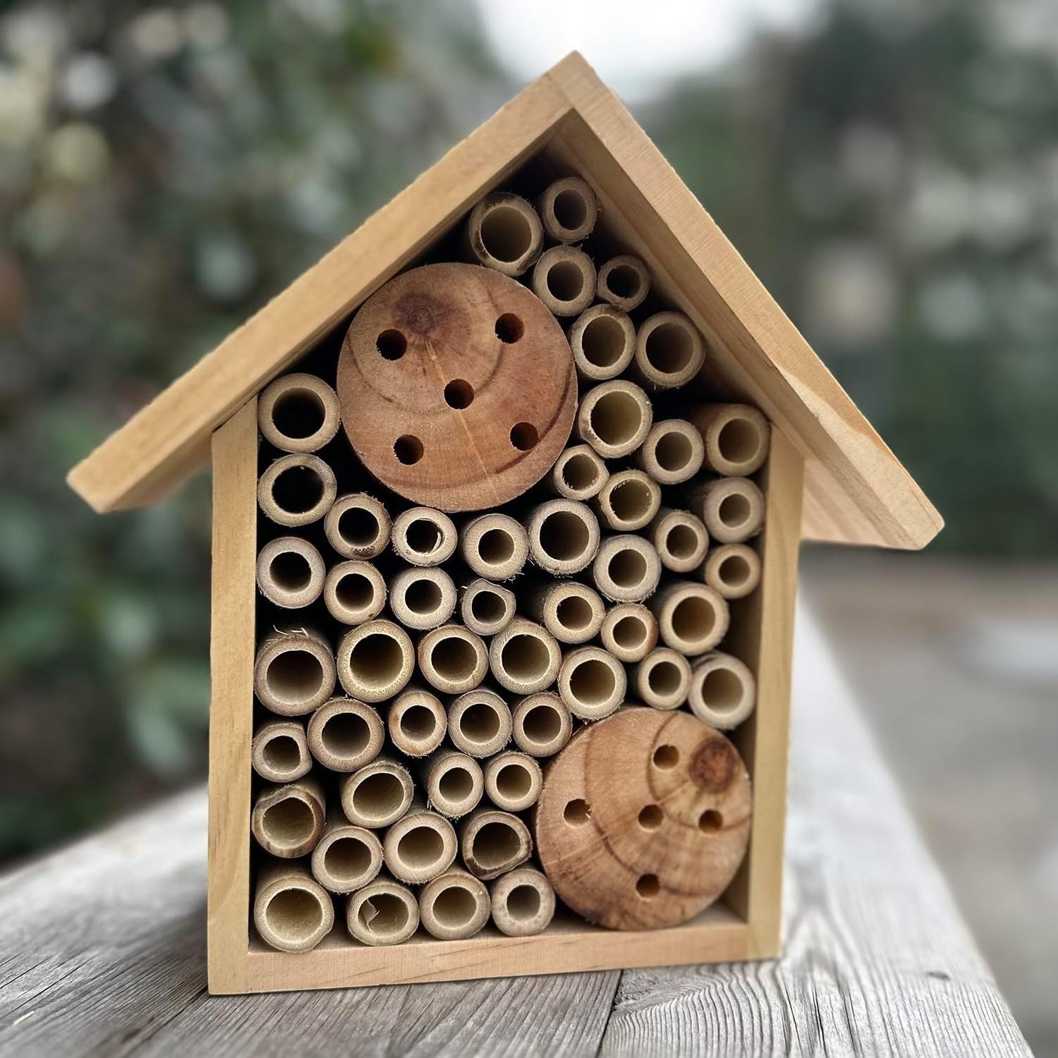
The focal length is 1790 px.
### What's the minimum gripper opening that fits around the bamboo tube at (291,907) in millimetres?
About 16 mm.

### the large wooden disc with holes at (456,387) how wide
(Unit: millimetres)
About 50 mm.

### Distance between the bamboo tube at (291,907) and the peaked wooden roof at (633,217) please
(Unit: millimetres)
About 159 mm.

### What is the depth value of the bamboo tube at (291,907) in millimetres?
About 371 mm.

